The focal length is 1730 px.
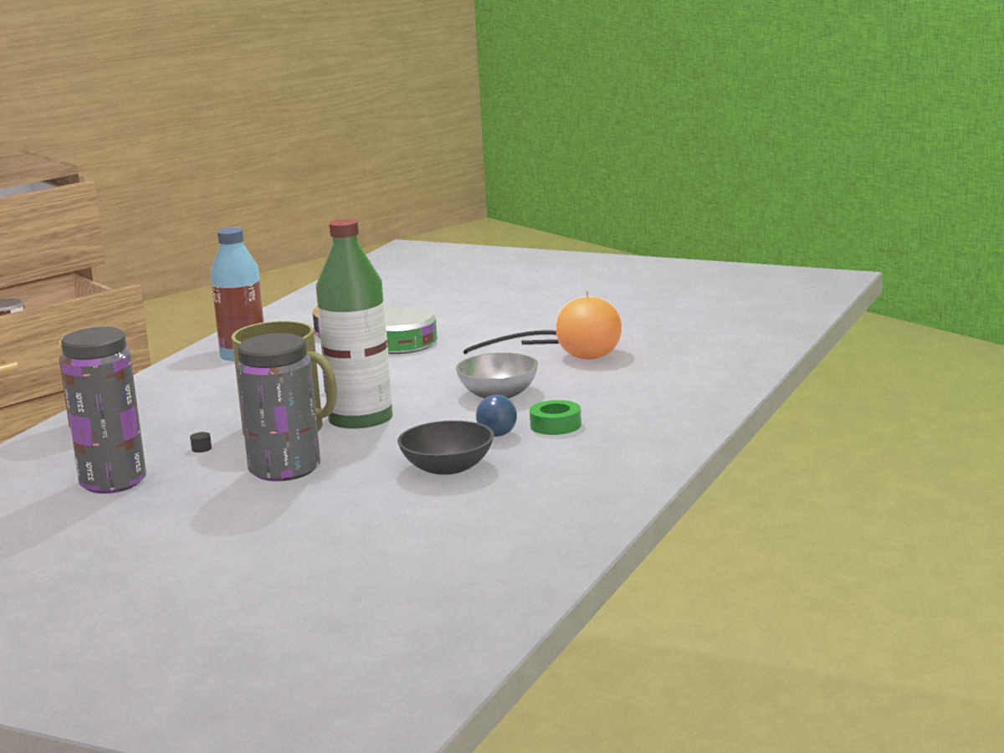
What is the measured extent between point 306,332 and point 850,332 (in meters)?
3.057

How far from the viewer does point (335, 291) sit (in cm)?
177.9

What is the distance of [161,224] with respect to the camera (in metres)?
5.324

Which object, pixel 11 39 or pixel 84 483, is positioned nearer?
pixel 84 483

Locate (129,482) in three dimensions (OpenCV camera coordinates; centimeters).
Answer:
(-36.4, 10.3, 169.2)

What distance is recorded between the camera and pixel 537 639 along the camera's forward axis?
1356mm

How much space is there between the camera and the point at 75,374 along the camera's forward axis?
64.94 inches

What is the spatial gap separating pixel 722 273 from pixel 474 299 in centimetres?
33.6

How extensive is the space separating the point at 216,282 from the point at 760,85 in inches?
124.86

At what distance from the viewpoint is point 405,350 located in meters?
2.051

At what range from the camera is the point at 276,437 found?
167.7 centimetres

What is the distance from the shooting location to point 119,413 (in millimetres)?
1668

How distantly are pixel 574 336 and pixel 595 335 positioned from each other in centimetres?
2.4

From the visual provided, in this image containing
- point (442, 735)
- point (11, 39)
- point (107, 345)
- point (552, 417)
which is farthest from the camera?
point (11, 39)

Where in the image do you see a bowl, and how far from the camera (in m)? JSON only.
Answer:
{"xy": [446, 445], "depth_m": 1.737}

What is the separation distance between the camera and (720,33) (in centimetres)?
500.9

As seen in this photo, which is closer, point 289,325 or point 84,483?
point 84,483

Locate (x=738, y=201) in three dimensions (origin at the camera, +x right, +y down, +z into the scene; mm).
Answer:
(699, -518, 5121)
